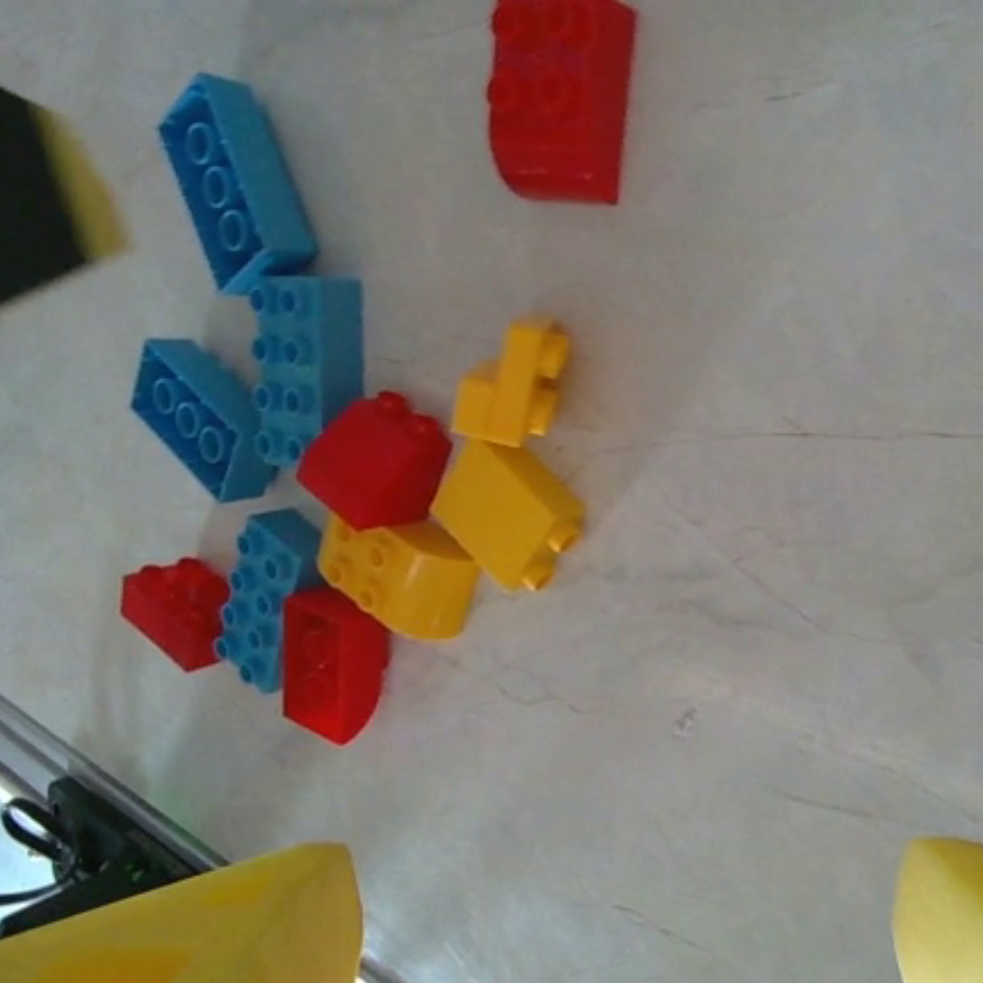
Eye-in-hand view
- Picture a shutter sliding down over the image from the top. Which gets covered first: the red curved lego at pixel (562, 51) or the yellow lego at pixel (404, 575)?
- the red curved lego
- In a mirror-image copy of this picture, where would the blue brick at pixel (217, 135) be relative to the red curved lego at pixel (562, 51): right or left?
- right
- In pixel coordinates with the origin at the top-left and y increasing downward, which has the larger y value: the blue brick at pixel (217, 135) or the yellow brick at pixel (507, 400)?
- the yellow brick
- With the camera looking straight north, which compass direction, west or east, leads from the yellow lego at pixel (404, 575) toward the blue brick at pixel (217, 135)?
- west
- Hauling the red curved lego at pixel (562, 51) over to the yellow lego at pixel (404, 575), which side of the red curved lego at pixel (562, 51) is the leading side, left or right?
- left
